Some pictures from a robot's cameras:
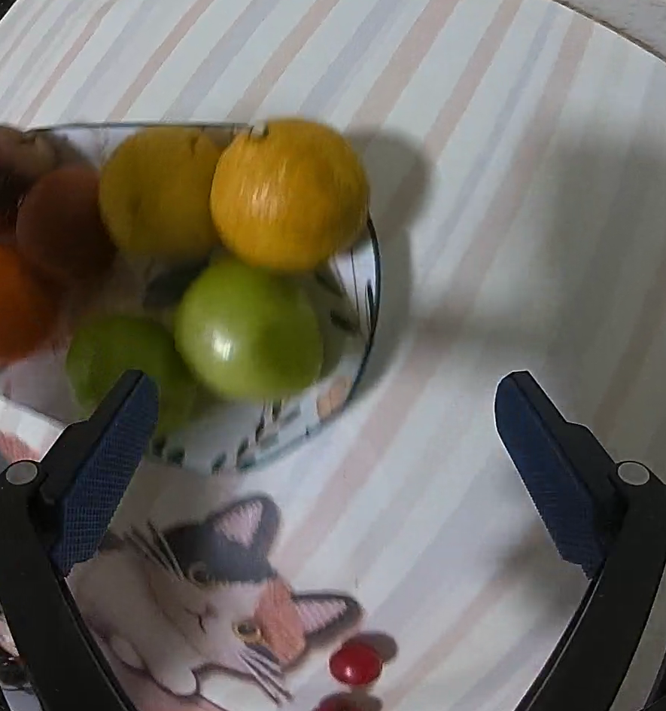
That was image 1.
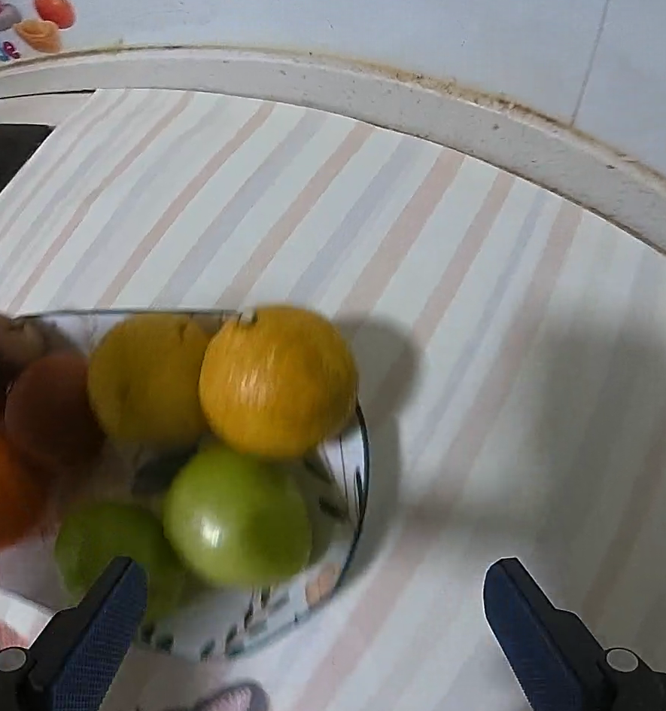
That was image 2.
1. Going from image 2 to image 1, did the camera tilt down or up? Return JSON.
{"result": "down"}
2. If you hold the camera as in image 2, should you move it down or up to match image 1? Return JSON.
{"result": "down"}
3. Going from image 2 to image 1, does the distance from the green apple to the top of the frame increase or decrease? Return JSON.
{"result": "decrease"}
